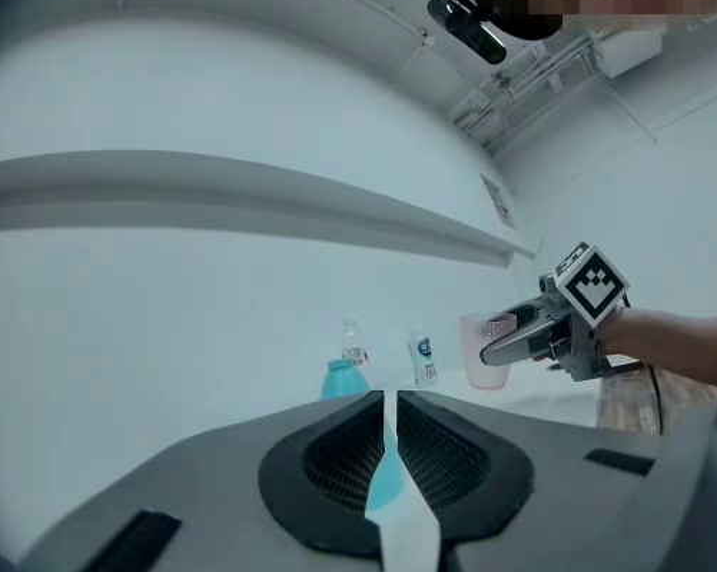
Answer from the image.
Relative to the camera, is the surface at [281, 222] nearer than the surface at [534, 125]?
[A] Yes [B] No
[A] Yes

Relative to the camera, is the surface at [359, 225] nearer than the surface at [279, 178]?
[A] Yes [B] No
[B] No

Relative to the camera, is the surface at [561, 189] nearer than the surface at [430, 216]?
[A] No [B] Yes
[A] No

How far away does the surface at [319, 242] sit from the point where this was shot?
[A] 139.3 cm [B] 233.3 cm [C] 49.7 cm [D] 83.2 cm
[D] 83.2 cm

